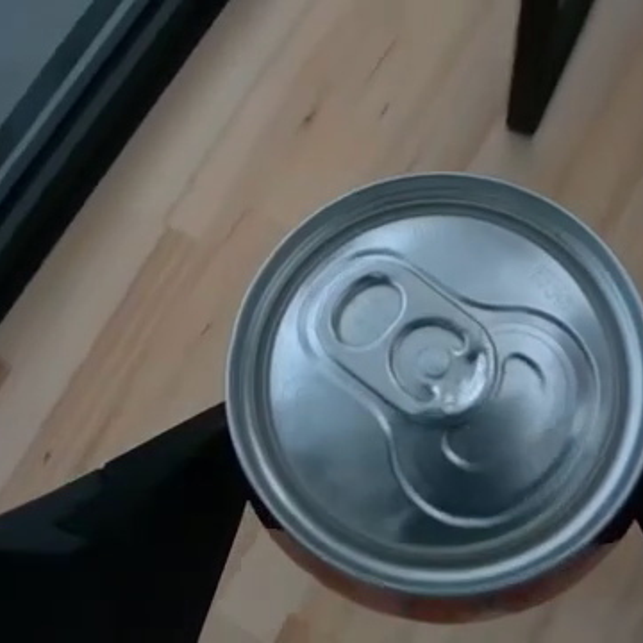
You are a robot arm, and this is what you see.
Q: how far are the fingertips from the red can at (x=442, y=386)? 3 centimeters.
